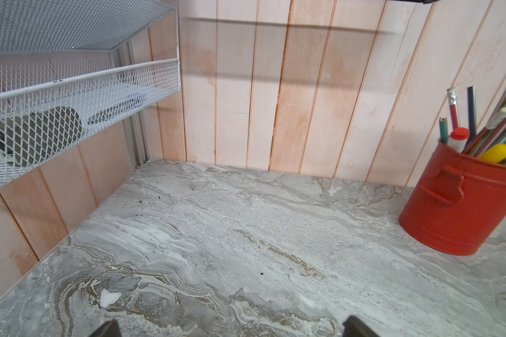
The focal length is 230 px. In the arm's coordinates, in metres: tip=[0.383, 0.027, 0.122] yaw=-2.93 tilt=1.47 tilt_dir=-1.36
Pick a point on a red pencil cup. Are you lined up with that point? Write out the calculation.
Red pencil cup: at (467, 191)
Going straight down, the gripper lands: below the picture
Gap right in the picture ≈ 0.263 m
Gap up in the picture ≈ 0.162 m
Picture right, in the arm's axes = (cos(yaw), sin(yaw)) = (cos(-2.93), sin(-2.93)) = (-0.978, -0.210)
Picture up, in the arm's axes = (-sin(yaw), cos(yaw)) = (0.210, -0.978)
Move = gap right × picture right + gap up × picture up = 0.263 × (-0.978, -0.210) + 0.162 × (0.210, -0.978) = (-0.223, -0.214) m
Goal = tip + move = (0.383, 0.027) + (-0.223, -0.214) = (0.160, -0.187) m
Length of the move = √((-0.223)² + (-0.214)²) = 0.309 m
Lined up (within 0.02 m)? 0.309 ≥ 0.02, so no
